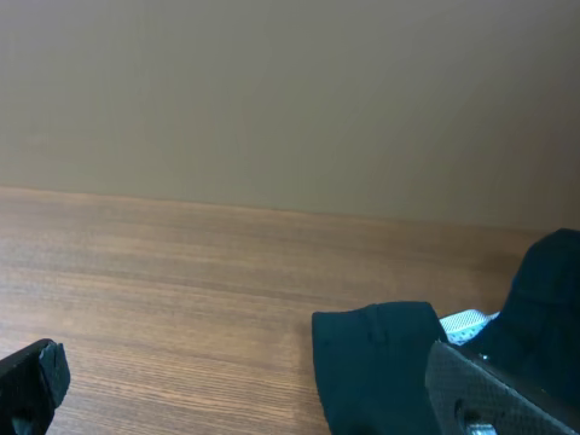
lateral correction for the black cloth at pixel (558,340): Right
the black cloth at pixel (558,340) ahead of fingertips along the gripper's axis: 8 in
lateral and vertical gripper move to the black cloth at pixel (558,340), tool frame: 11 in right; 7 in down
